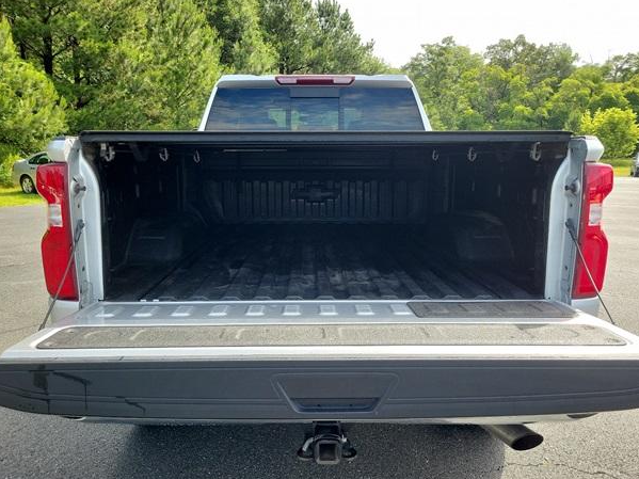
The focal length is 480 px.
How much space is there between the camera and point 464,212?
354 centimetres

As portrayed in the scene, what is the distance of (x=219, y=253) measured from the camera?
369cm

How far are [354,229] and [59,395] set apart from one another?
2961 mm

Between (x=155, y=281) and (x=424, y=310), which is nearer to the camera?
(x=424, y=310)

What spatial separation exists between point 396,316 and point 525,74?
81029 mm

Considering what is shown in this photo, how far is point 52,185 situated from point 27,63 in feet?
64.3

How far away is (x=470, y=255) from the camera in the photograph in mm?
3184

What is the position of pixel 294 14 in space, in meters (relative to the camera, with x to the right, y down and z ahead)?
(-1.77, -16.28, 34.65)

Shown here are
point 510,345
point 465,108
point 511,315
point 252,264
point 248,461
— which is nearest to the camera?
point 510,345

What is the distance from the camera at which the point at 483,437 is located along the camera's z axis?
2.82 metres

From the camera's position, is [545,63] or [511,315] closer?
[511,315]

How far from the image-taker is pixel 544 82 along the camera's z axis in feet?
211

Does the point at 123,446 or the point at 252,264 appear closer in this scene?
the point at 123,446

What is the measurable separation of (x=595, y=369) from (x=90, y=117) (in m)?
21.2

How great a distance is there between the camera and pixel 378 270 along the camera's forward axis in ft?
10.8

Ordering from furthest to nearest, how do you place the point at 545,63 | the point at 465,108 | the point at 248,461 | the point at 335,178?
1. the point at 545,63
2. the point at 465,108
3. the point at 335,178
4. the point at 248,461

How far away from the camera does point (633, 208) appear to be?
15.0 m

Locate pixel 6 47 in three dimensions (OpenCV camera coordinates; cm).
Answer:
(-1097, -674, 1686)

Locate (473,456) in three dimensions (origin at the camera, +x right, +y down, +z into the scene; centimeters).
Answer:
(84, 118, 265)

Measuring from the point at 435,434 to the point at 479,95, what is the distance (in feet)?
199

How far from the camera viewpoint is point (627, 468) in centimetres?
255

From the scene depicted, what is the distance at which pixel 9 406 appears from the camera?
1751 mm

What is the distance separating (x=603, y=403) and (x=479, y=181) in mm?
1921
